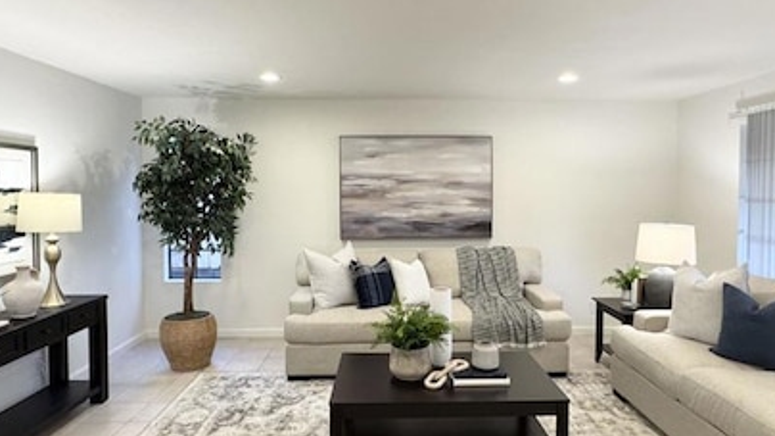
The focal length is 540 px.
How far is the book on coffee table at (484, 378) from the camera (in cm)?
286.3
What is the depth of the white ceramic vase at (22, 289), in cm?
306.4
